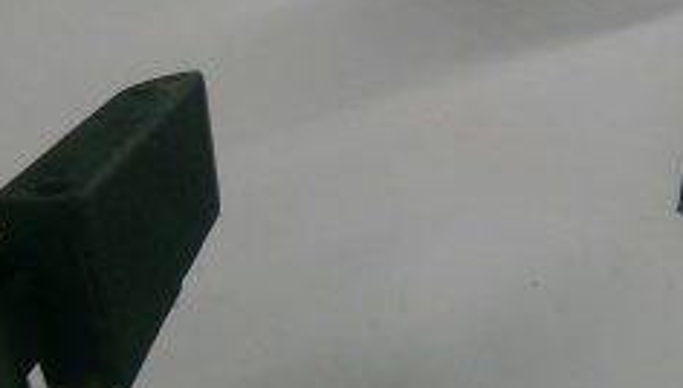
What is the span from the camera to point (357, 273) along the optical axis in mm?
200

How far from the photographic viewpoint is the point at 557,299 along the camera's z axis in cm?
18.9

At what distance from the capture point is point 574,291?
0.190m

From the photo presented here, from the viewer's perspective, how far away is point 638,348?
177mm

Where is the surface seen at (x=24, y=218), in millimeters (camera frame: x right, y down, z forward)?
(-34, 2, 73)

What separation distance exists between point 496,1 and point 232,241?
176mm

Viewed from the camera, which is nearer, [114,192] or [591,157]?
[114,192]

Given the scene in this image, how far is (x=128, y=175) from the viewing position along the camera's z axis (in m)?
0.081

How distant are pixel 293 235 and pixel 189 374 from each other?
53mm

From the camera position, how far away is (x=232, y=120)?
24.9 centimetres

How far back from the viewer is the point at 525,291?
0.192 m

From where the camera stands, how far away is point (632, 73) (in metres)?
0.255

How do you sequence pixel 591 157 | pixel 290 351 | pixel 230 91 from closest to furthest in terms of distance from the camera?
pixel 290 351, pixel 591 157, pixel 230 91

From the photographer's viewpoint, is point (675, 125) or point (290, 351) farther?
point (675, 125)

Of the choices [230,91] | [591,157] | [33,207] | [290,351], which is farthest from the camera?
[230,91]

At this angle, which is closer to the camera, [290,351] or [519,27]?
[290,351]

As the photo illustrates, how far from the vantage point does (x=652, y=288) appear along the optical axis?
0.189m

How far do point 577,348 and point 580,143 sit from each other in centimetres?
8.5

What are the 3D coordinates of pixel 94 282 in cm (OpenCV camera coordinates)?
(-2.8, 1.0, 7.6)

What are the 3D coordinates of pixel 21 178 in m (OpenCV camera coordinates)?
(-0.036, -0.002, 0.077)

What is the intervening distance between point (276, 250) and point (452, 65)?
0.115 meters

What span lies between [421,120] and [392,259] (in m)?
0.066

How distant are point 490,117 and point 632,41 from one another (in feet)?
0.286
